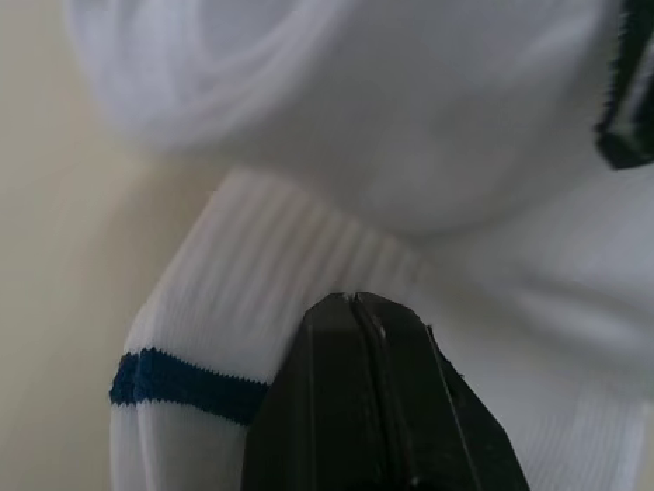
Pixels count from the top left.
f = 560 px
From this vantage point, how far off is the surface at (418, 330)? Close to 7.4 cm.
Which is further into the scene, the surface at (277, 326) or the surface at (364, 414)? The surface at (277, 326) sits farther back.
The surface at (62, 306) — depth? 10.6 cm, roughly.
